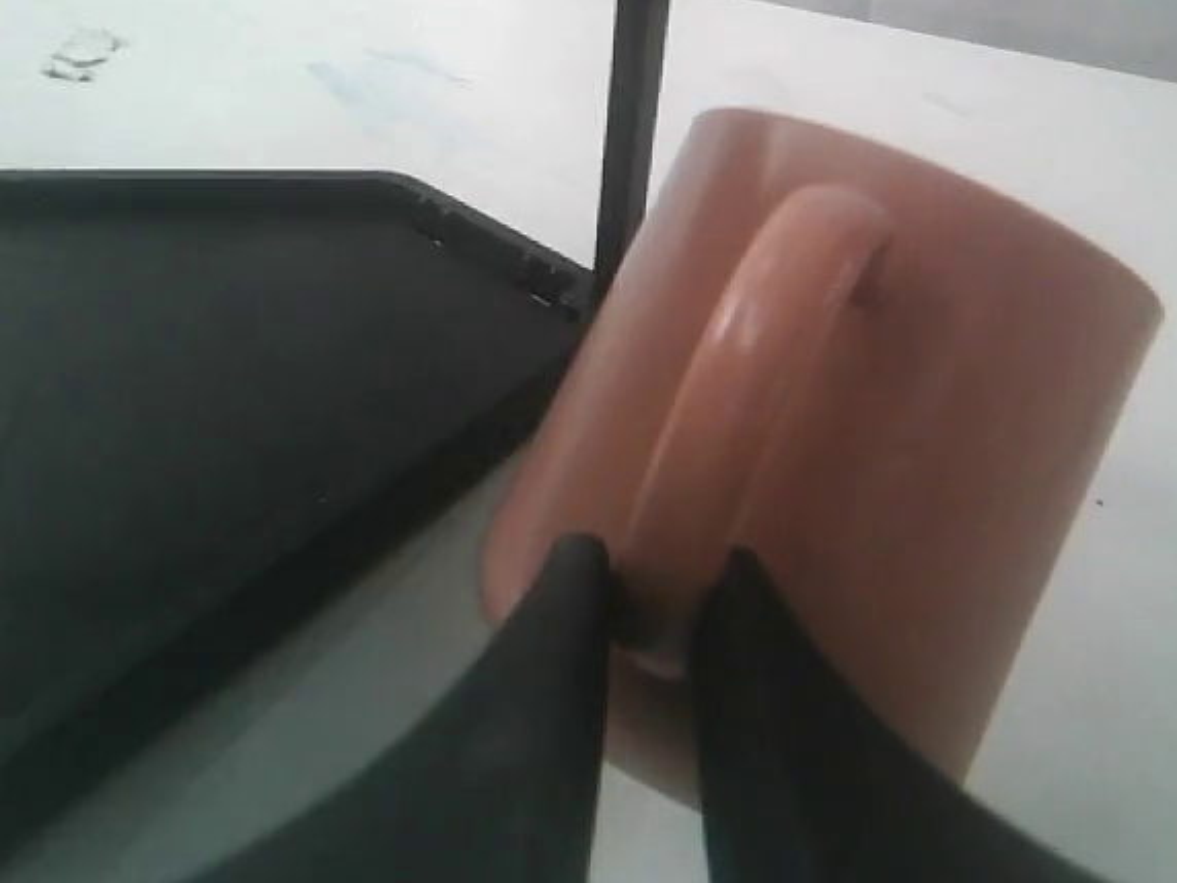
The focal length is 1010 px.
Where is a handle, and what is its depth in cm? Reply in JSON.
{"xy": [811, 256], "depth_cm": 10.6}
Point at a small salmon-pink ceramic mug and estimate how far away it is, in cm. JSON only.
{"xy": [857, 369], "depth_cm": 11.5}
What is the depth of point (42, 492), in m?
0.25
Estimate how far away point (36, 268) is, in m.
0.30
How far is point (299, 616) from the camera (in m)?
0.25
